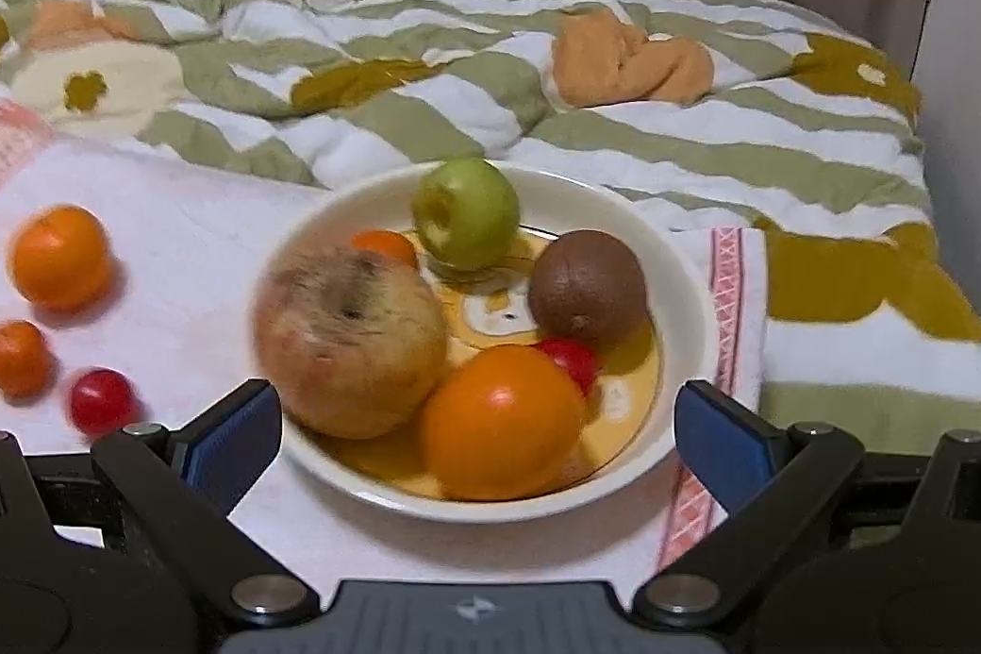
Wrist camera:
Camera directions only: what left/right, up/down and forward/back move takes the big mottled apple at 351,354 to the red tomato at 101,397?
left by 4.5 inches, then down by 1.1 inches, then forward by 1.1 inches
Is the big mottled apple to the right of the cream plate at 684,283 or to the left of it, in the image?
left
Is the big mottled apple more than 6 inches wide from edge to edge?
nope
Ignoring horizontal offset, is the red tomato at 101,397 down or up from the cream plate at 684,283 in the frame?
down
